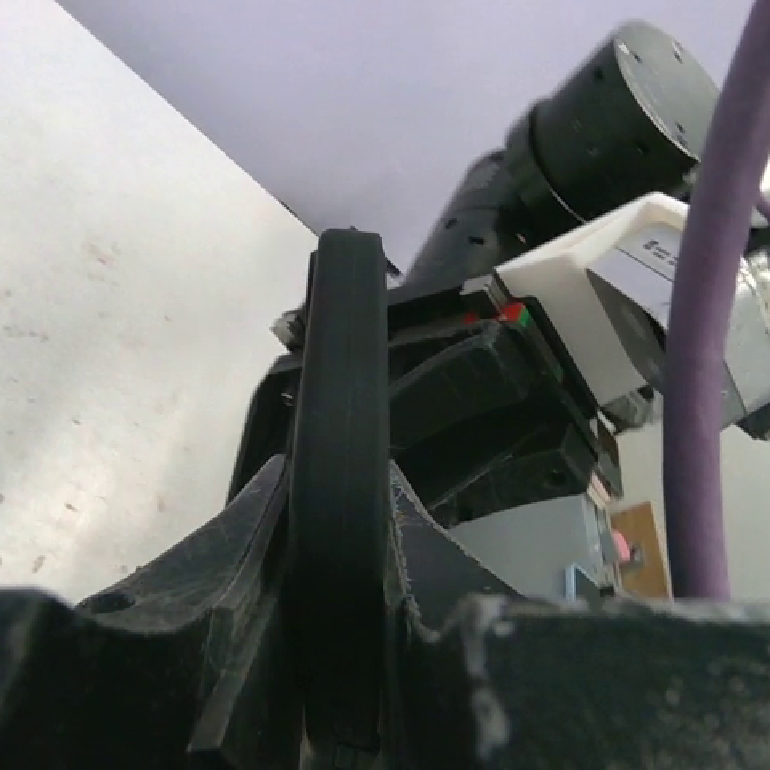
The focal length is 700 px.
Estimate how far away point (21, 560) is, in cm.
39.5
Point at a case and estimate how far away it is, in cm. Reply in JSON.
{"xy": [337, 403], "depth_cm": 8.9}
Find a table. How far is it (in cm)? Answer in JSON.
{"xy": [8, 369], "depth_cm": 44.5}
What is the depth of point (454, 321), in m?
0.21
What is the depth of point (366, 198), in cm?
82.8
